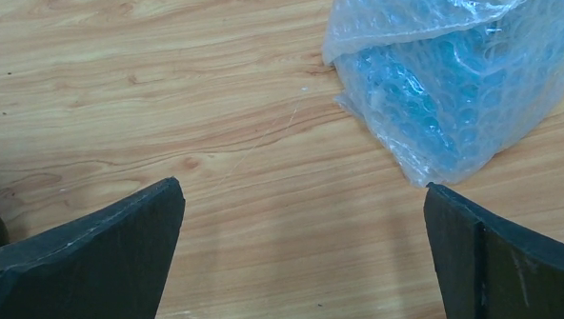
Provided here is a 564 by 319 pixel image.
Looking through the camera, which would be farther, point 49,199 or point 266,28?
point 266,28

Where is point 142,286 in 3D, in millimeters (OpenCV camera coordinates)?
(-39, 36, 121)

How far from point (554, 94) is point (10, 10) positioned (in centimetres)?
39.7

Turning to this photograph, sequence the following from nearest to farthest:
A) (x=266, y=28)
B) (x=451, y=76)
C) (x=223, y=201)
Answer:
(x=451, y=76), (x=223, y=201), (x=266, y=28)

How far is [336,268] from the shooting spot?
20.4cm

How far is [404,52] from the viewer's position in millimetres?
181

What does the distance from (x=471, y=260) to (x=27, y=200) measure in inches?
9.82

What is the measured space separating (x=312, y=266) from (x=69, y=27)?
26.3 centimetres

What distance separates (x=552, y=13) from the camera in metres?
0.147

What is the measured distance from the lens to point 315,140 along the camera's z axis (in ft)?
0.787

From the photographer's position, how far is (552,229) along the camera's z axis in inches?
7.62

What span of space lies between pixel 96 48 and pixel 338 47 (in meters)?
0.187

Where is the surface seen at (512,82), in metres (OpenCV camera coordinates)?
(0.098, -0.033, 0.164)

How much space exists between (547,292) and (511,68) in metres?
0.121

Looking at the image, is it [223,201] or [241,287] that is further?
[223,201]

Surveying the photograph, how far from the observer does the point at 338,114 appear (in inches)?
9.67

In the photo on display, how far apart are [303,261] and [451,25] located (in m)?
0.130

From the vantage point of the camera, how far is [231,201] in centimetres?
23.1

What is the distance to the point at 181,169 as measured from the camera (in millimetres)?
246

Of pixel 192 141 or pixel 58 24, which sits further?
pixel 58 24

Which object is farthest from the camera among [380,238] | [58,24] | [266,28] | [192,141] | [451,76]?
[58,24]

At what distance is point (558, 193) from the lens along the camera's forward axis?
201mm

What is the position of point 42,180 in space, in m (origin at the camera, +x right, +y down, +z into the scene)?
(-0.143, 0.012, 0.258)
